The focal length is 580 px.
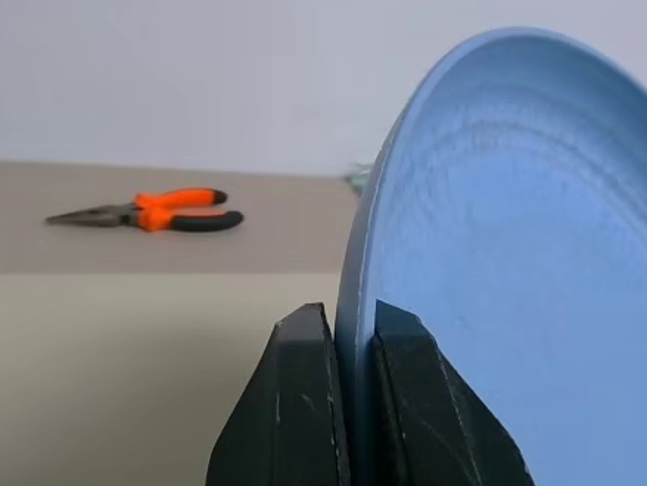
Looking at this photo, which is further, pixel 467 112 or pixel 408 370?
pixel 467 112

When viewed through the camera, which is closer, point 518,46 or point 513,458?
point 513,458

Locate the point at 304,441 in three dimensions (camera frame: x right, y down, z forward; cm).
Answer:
(-0.2, 2.2, 6.3)

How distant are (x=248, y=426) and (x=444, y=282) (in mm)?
79

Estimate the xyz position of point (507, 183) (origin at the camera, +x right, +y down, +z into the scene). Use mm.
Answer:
(50, -16, 161)

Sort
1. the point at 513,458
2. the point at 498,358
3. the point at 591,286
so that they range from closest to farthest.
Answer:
the point at 513,458
the point at 498,358
the point at 591,286

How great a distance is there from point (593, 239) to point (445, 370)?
13.1 centimetres

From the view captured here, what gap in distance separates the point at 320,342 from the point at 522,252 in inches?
3.86

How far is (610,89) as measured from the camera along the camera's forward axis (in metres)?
0.183

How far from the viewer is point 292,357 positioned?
0.243 feet

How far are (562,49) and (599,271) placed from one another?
67 mm

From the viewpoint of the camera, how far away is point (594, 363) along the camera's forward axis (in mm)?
166

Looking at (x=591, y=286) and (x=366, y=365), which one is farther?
(x=591, y=286)

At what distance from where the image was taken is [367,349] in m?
0.080

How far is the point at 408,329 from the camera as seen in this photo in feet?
0.262

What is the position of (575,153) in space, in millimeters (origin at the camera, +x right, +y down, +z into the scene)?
(77, -27, 184)

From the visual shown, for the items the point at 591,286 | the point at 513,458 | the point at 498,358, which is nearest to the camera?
the point at 513,458

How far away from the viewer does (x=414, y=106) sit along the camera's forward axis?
0.127m

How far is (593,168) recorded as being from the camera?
0.190 metres

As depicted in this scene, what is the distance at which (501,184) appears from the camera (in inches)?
6.28

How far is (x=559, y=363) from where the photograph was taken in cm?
15.4

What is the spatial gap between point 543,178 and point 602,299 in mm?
41

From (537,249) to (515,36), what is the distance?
0.057m
